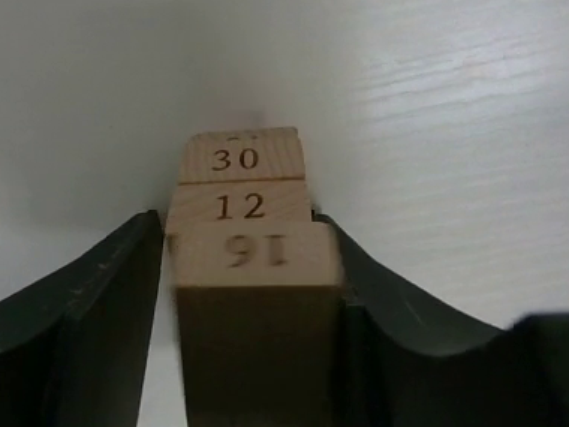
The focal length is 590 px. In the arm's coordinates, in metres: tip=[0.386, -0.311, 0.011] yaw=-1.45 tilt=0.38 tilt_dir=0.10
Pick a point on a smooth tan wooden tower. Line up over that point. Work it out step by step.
Smooth tan wooden tower: pixel (258, 277)
Spot straight below the gripper: (229, 223)
Offset right in the picture ≈ 0.007 m
Offset up in the picture ≈ 0.029 m (measured parallel to the ground, though from here the point appears below the landing spot)
Picture right, in the arm's axes = (cos(yaw), sin(yaw)) = (cos(-1.45), sin(-1.45)) = (0.121, -0.993)
Picture up, in the arm's axes = (-sin(yaw), cos(yaw)) = (0.993, 0.121)
Move = offset right × picture right + offset up × picture up = 0.007 × (0.121, -0.993) + 0.029 × (0.993, 0.121) = (0.030, -0.003) m
Target = tip + move = (0.386, -0.311) + (0.030, -0.003) = (0.416, -0.314) m
Length of the move = √(0.030² + (-0.003)²) = 0.030 m
Lined up before the move (within 0.02 m)? 0.030 ≥ 0.02, so no
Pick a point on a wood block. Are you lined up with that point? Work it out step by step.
Wood block: pixel (247, 153)
Spot straight below the gripper: (229, 223)
Offset right in the picture ≈ 0.004 m
Offset up in the picture ≈ 0.029 m
Picture right, in the arm's axes = (cos(yaw), sin(yaw)) = (cos(-1.45), sin(-1.45)) = (0.121, -0.993)
Picture up, in the arm's axes = (-sin(yaw), cos(yaw)) = (0.993, 0.121)
Move = offset right × picture right + offset up × picture up = 0.004 × (0.121, -0.993) + 0.029 × (0.993, 0.121) = (0.029, 0.000) m
Target = tip + move = (0.386, -0.311) + (0.029, 0.000) = (0.415, -0.311) m
Length of the move = √(0.029² + 0.000²) = 0.029 m
Lined up (within 0.02 m)? 0.029 ≥ 0.02, so no
